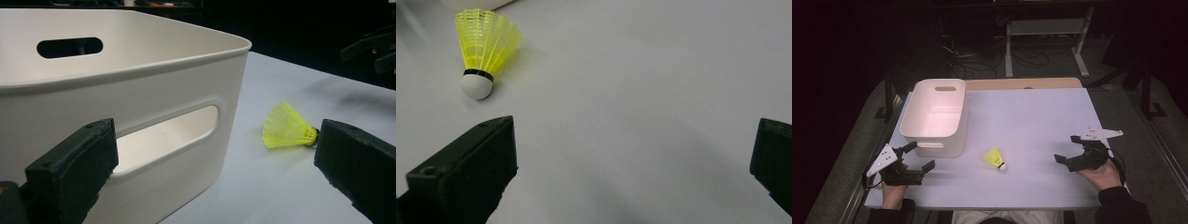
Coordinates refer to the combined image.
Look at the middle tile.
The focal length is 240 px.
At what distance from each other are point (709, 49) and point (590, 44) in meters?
0.129

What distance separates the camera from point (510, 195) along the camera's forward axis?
17.9 centimetres

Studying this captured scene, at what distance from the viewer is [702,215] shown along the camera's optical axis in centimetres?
15.0

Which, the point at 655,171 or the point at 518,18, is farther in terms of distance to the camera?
the point at 518,18

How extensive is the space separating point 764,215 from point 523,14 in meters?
0.345

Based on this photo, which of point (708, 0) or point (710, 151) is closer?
point (710, 151)

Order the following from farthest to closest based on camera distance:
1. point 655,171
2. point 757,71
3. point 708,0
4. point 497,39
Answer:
point 708,0 → point 497,39 → point 757,71 → point 655,171

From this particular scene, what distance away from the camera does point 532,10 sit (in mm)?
341

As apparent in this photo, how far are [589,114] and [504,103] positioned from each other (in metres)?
0.086

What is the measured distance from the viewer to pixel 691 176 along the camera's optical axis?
16.7cm

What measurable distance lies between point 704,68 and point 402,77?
1.084 ft

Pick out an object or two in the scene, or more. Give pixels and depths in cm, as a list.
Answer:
- shuttlecock (485,44): 23.7 cm

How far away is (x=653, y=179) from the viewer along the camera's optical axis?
0.555 ft

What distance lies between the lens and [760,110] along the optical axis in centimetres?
18.8

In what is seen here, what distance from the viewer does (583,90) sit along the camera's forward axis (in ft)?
0.763

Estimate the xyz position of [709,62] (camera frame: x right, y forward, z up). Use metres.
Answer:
(0.114, 0.230, 0.049)

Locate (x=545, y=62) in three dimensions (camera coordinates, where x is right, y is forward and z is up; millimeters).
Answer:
(-53, 267, 54)

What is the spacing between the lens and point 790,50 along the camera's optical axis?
8.80 inches
